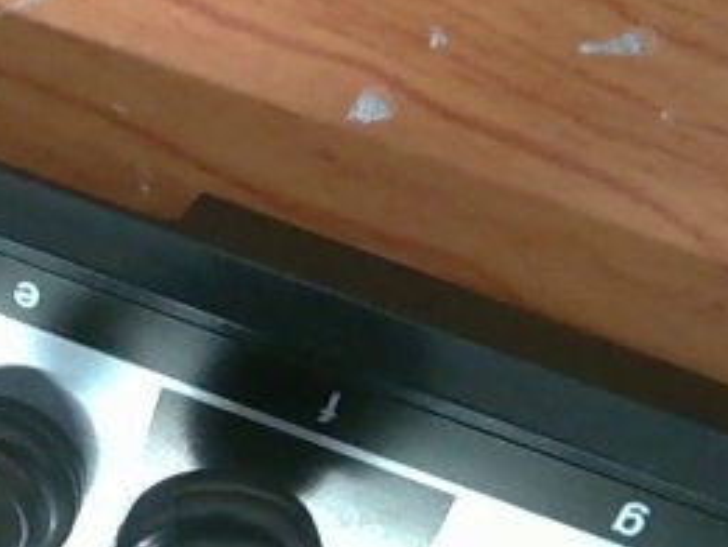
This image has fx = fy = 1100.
1. Is the spot at pixel (x=578, y=199) less than 20 cm from the camera? (yes/no)
Yes.
2. Depth of the spot at pixel (x=165, y=283) from the viewer?
10.5 cm.
3. How far is the spot at pixel (x=467, y=135) from me, looking through this camera?
11.4 cm.
4. How far does the spot at pixel (x=475, y=12) lie from the point of view of this shot?
11.0 cm.
5. What distance separates the spot at pixel (x=467, y=135) from the spot at pixel (x=475, y=12)?
1.2 cm.
6. Distance from camera to the spot at pixel (x=589, y=319): does it exceed 9 cm? (yes/no)
Yes.
7. Estimate how far from the lens the spot at pixel (x=152, y=93) is.
11.5 cm.
8. What is the depth value of the spot at pixel (x=238, y=308)?
10.5 cm.
